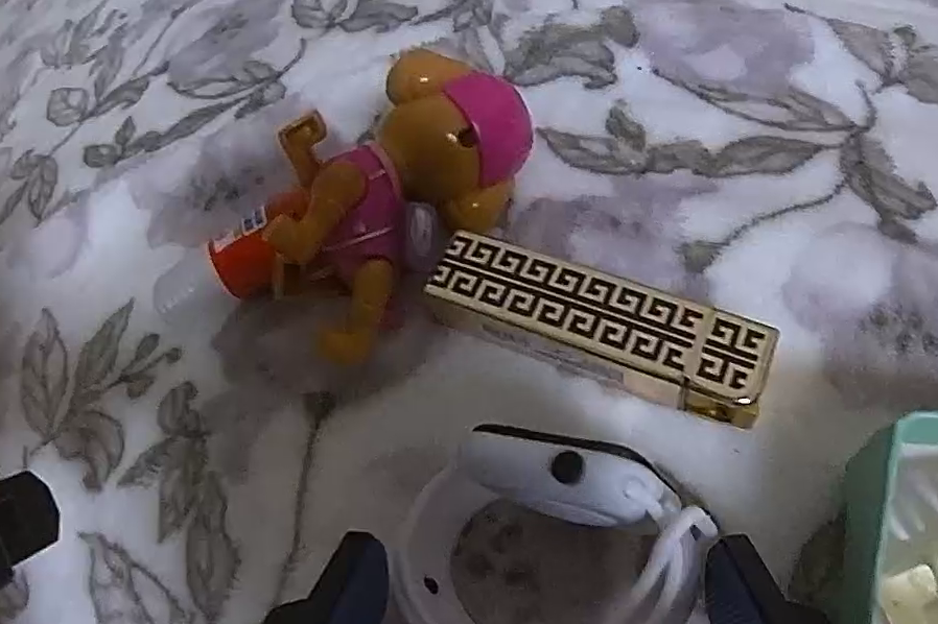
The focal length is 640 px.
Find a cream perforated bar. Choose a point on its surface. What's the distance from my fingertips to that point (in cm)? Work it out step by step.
Where the fingertips would meet: at (547, 549), depth ≈ 12.9 cm
Cream perforated bar: at (649, 342), depth ≈ 13.5 cm
Forward = object depth − fingertip depth = 13.5 − 12.9 = 0.6 cm
Right of the fingertips ≈ 2.2 cm
Down from the fingertips ≈ -4.3 cm
Straight-line distance = √(forward² + right² + down²) = √(0.6² + 2.2² + (-4.3)²) = 4.9 cm
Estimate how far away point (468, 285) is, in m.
0.146
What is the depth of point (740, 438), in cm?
13.8
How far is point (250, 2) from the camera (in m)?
0.243
